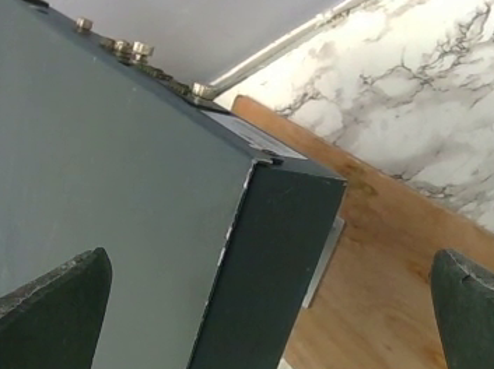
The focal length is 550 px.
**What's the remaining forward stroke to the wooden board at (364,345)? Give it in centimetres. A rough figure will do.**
13cm

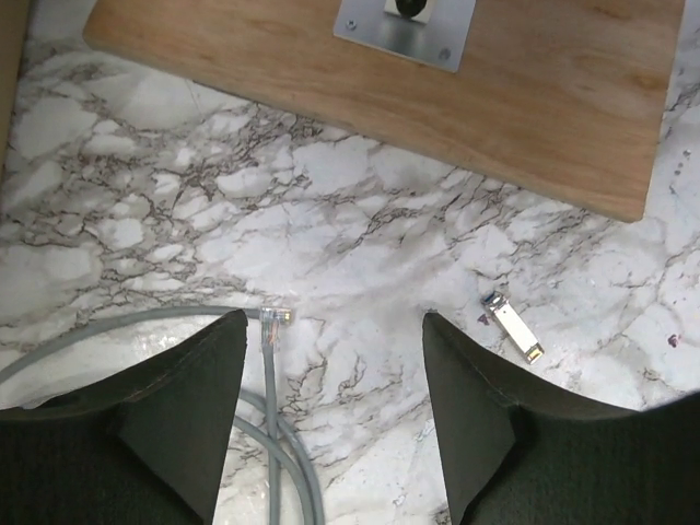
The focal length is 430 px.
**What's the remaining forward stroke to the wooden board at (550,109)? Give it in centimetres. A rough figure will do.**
23cm

